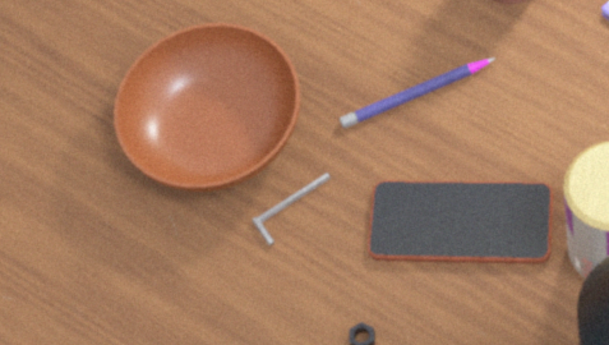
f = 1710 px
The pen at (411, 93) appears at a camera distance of 1.4 metres.
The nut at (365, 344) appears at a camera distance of 1.3 metres.
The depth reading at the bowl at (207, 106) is 1.5 metres.
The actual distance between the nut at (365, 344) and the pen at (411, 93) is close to 0.2 metres.
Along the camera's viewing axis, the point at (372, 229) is 1.4 metres out.
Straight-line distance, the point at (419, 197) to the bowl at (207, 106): 0.2 metres.
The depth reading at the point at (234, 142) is 1.4 metres.
